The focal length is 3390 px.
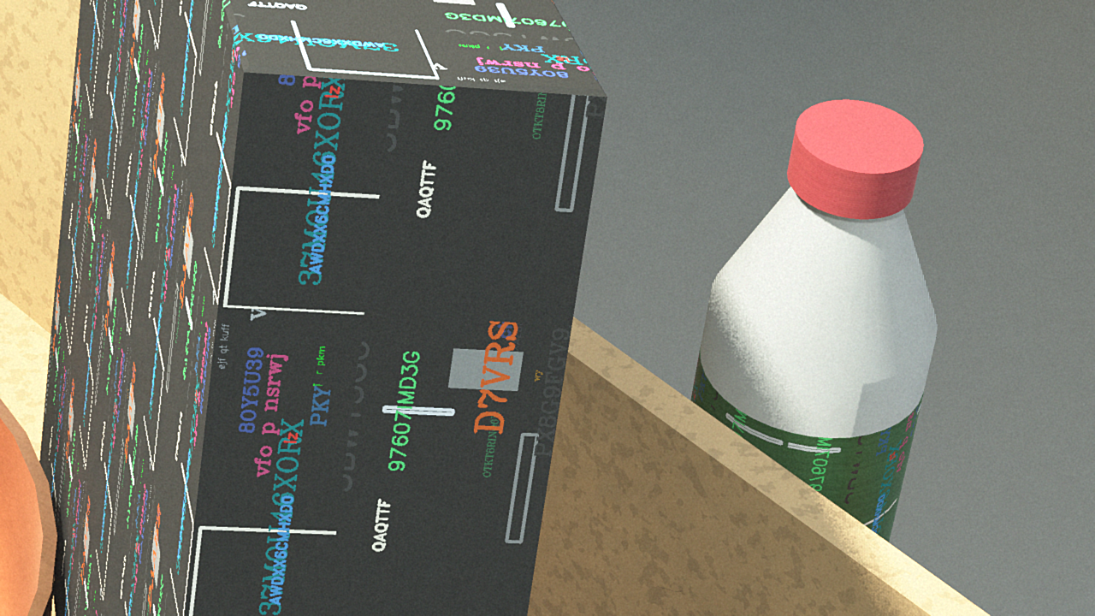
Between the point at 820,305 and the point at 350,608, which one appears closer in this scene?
the point at 350,608

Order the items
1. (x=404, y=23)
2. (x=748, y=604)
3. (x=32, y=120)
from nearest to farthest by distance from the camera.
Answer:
1. (x=404, y=23)
2. (x=748, y=604)
3. (x=32, y=120)

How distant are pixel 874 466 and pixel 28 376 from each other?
0.847 ft

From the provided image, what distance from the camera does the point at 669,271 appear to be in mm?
2552

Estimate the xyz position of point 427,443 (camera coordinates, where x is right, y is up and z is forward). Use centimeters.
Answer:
(-1.8, -2.1, 51.3)

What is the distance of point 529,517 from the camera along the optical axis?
0.52 meters

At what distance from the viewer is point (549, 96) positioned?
0.49 meters

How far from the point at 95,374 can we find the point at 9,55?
0.26 m

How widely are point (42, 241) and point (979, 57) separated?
197.3 cm

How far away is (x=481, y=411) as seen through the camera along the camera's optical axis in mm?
512

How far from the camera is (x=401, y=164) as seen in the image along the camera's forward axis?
0.49m

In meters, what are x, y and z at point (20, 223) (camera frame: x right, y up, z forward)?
(-0.148, 0.024, 0.951)

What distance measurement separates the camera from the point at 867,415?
31.69 inches

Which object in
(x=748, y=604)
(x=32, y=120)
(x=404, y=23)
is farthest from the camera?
(x=32, y=120)

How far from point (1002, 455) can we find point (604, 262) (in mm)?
341

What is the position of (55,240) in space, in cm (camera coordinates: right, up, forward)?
(-13.7, 1.9, 94.1)

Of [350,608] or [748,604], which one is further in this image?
[748,604]

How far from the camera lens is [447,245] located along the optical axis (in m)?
0.50

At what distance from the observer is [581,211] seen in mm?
502

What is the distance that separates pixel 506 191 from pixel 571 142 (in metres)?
0.01

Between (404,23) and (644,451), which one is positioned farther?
(644,451)

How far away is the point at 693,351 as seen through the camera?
2478 mm

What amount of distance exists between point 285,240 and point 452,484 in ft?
0.16
